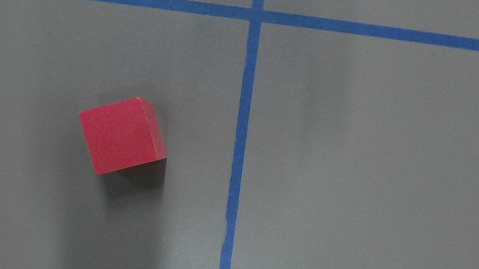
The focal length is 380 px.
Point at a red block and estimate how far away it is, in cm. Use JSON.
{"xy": [121, 130], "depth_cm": 28.8}
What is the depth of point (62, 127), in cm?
34.0
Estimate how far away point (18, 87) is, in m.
0.337
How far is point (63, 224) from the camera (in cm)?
34.7
